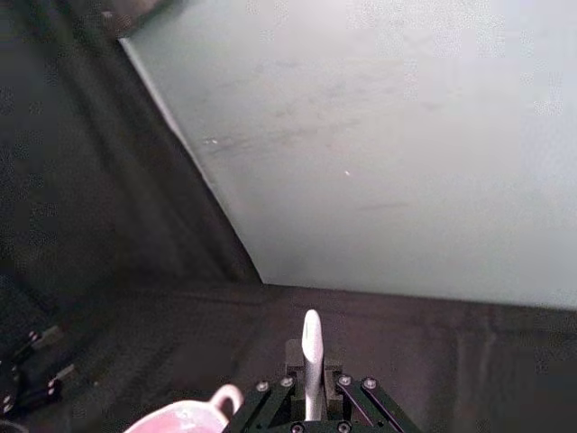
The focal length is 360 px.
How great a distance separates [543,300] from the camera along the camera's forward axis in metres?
0.732

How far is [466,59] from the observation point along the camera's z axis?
519 millimetres

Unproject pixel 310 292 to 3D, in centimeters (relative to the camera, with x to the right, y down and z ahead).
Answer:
(3.3, 11.1, 52.2)

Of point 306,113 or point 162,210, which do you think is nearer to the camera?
point 306,113

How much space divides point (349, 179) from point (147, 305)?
1.566 feet

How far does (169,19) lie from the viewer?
0.710m

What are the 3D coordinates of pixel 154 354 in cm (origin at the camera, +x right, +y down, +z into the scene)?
(-21.2, 21.9, 56.2)

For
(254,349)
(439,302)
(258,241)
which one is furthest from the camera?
(258,241)

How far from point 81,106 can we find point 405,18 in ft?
2.183

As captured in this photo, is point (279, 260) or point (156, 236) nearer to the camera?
point (156, 236)

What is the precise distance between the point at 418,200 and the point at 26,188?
0.803 m

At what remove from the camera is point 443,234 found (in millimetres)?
743

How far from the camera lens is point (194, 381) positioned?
0.494 m

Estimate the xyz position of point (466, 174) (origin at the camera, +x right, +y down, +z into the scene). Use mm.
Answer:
(321, -77, 634)

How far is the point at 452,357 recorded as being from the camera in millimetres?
371

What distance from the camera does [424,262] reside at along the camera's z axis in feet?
2.684

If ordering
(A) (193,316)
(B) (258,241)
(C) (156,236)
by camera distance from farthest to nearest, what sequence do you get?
1. (B) (258,241)
2. (C) (156,236)
3. (A) (193,316)

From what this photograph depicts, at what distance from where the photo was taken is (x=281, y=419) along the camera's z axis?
118mm

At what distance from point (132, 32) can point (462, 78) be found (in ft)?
2.226

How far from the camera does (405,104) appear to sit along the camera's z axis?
0.605 metres

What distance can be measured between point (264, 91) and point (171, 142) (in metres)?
0.308

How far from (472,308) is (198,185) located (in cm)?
74.7
